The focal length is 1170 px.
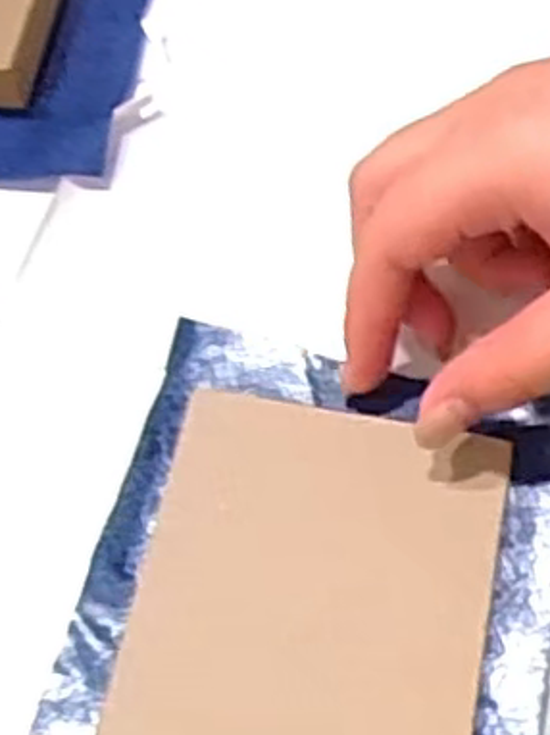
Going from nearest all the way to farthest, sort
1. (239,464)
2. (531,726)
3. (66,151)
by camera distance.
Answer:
(531,726) → (239,464) → (66,151)

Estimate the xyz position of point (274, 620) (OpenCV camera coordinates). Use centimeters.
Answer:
(0.0, 6.7, 31.3)

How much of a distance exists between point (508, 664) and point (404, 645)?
2.8 cm

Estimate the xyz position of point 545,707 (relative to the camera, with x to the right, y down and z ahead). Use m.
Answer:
(0.070, 0.088, 0.302)

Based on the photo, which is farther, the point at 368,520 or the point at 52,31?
the point at 52,31

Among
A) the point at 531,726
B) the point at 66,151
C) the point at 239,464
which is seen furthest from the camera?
the point at 66,151

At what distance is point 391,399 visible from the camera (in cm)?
34.4

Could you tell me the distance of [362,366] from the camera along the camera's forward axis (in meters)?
0.333

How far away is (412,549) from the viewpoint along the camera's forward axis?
0.321 meters

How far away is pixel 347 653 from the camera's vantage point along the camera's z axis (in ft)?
1.013

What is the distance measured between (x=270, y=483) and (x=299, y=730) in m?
0.068

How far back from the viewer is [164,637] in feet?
1.022

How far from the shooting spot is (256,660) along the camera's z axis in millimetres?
309

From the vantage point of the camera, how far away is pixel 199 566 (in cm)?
32.0

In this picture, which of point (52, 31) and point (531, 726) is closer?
point (531, 726)

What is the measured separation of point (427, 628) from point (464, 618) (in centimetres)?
1.0

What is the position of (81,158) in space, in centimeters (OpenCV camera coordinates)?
(-6.3, -6.8, 38.6)

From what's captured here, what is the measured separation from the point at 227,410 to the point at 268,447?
0.016 metres

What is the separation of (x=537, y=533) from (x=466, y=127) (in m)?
0.113

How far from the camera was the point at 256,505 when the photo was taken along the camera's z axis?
12.93 inches

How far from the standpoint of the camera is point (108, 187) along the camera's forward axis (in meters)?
0.389

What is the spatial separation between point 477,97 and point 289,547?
0.430 feet

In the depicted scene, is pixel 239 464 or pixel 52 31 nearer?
pixel 239 464
